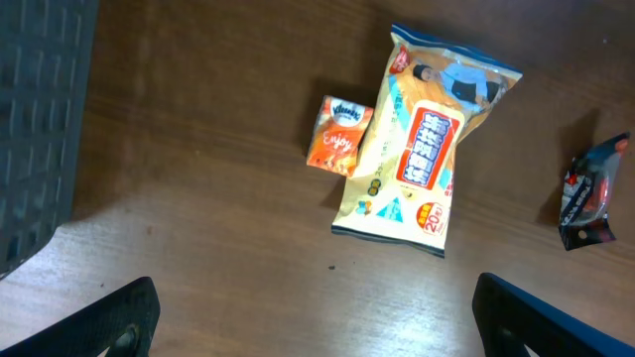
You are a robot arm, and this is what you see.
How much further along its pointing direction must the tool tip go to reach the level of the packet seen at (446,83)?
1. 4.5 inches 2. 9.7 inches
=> 2
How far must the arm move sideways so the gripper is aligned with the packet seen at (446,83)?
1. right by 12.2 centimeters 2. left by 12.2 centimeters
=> 1
